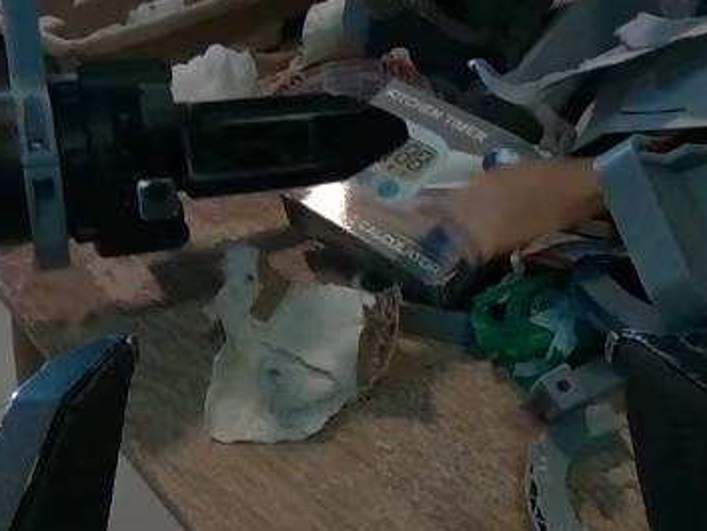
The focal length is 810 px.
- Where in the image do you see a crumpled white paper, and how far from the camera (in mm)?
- 291,351, 250 millimeters
